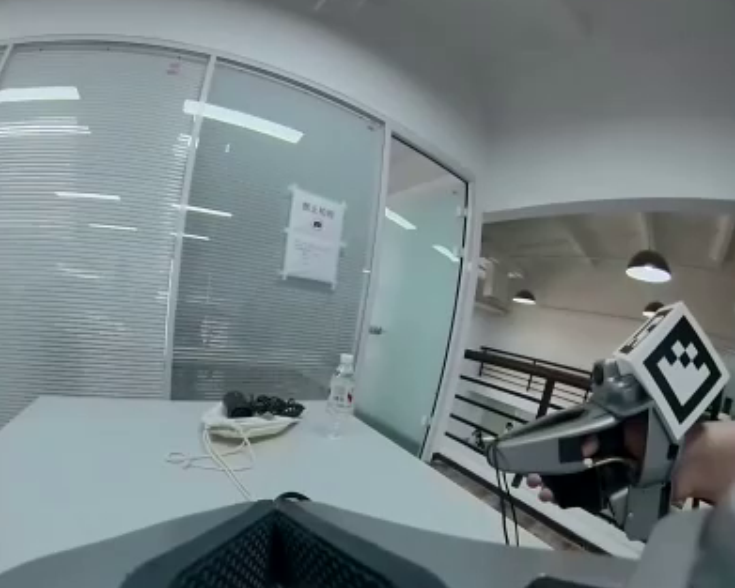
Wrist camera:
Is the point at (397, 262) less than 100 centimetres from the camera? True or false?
false
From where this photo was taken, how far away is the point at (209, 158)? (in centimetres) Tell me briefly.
From where the picture was taken, the point at (209, 158) is about 120 centimetres away.
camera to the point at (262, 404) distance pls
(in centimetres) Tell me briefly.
The point at (262, 404) lies at roughly 69 centimetres from the camera.
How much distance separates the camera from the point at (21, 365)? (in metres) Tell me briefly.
Along the camera's viewing axis, the point at (21, 365) is 0.60 metres out.
